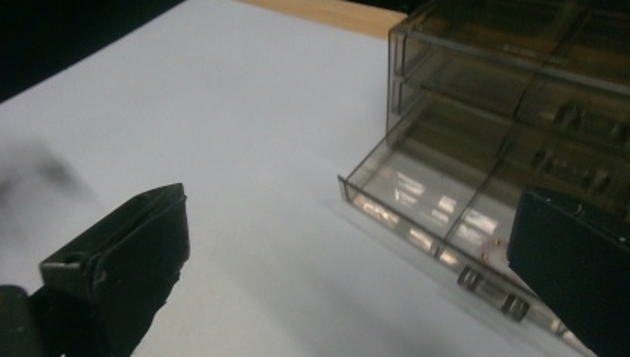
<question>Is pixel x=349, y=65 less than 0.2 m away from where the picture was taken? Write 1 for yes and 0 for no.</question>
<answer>0</answer>
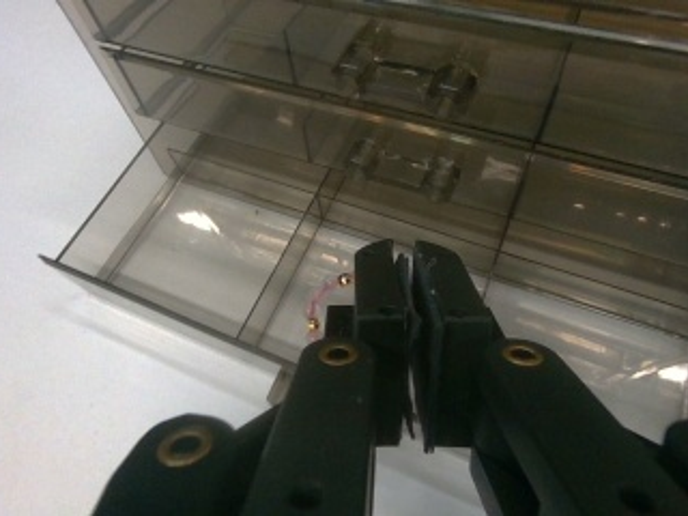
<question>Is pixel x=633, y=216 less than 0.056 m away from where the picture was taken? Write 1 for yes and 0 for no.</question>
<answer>0</answer>
